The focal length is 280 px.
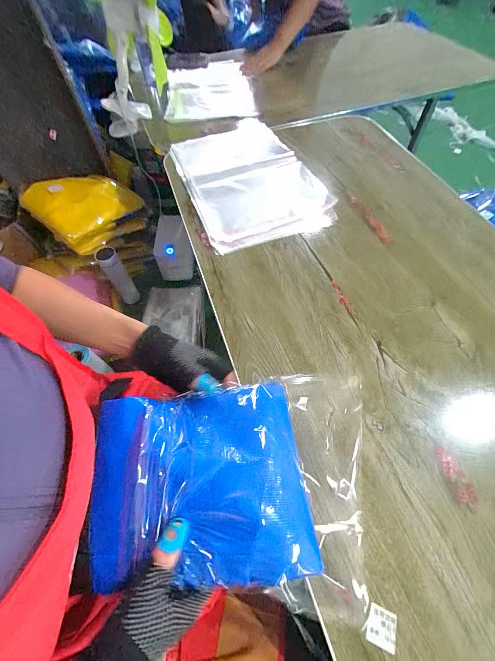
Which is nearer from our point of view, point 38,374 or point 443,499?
point 38,374

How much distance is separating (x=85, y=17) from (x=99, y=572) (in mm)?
1444

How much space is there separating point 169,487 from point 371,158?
0.801 meters

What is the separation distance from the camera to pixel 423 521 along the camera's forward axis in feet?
1.087

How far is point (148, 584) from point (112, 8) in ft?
3.328

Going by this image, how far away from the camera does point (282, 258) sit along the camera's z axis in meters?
0.539

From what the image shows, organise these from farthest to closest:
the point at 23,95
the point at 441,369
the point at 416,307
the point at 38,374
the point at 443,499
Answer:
1. the point at 23,95
2. the point at 416,307
3. the point at 441,369
4. the point at 443,499
5. the point at 38,374

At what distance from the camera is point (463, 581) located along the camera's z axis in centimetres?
30.3

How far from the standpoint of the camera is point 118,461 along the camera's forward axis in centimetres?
29.4

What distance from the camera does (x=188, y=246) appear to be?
1.005 m

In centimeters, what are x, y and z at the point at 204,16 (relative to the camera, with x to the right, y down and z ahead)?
(-21.2, -156.2, 140.8)

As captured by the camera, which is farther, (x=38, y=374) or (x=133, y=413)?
(x=133, y=413)

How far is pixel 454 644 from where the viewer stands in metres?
0.278

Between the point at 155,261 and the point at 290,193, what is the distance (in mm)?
618

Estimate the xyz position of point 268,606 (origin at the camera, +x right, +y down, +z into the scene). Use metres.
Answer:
(0.027, 0.350, 0.359)

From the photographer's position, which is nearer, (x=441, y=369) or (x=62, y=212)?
(x=441, y=369)

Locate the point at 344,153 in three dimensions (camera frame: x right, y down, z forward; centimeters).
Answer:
(25.3, -46.3, 74.3)

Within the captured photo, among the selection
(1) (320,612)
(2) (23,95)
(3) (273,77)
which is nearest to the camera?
(1) (320,612)

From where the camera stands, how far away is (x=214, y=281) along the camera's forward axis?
0.510 metres

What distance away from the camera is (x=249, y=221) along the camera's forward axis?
0.597 m

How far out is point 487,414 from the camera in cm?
38.9

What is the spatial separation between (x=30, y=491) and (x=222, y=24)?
1.998m

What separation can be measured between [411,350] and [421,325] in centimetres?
5.5
